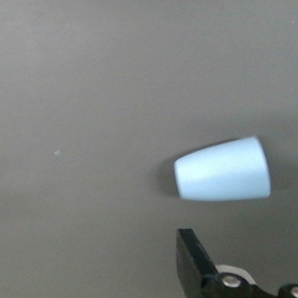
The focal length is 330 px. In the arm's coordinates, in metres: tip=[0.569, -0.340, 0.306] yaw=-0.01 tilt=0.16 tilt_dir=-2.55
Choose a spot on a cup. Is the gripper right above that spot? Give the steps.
Cup: at (223, 169)
Spot straight below the gripper: (124, 132)
Gap right in the image ≈ 0.128 m
Gap up in the image ≈ -0.036 m
Image right, in the arm's axes = (cos(yaw), sin(yaw)) = (cos(-0.01), sin(-0.01)) = (1.000, -0.010)
Image up, in the arm's axes = (-sin(yaw), cos(yaw)) = (0.010, 1.000)
Move = gap right · image right + gap up · image up = 0.128 · (1.000, -0.010) + (-0.036) · (0.010, 1.000) = (0.128, -0.037) m
New position = tip + move = (0.569, -0.340) + (0.128, -0.037) = (0.697, -0.377) m
Distance to move = √(0.128² + (-0.037)²) = 0.133 m
Lined up (within 0.02 m)? 0.133 ≥ 0.02, so no
